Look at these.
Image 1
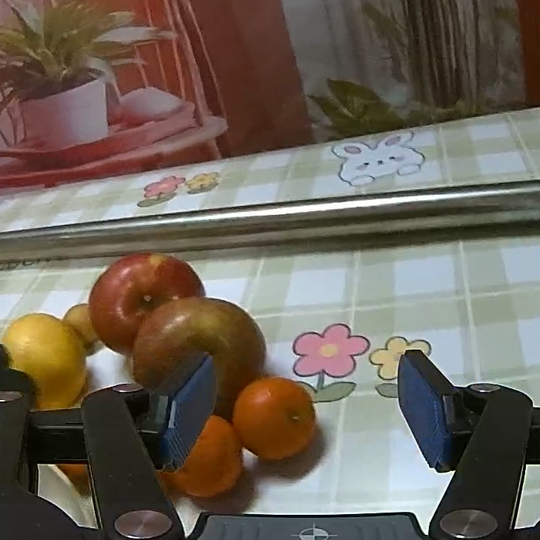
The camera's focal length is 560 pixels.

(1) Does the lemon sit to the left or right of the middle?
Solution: left
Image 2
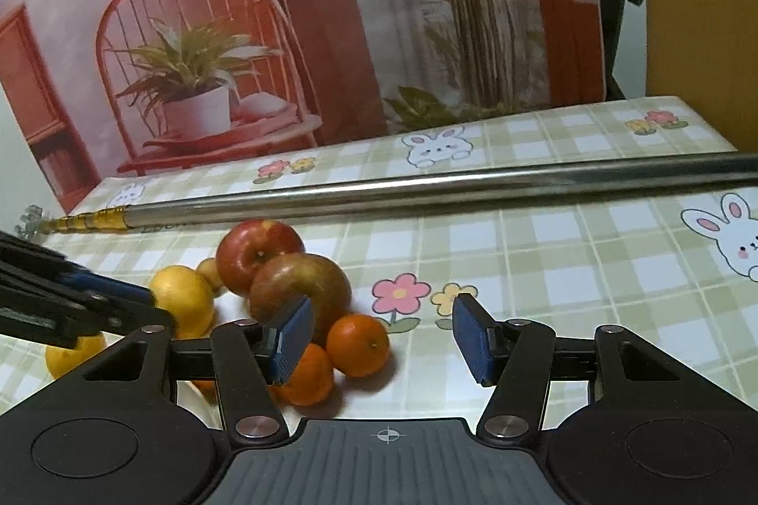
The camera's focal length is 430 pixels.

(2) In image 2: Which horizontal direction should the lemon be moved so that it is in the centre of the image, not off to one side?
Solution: right
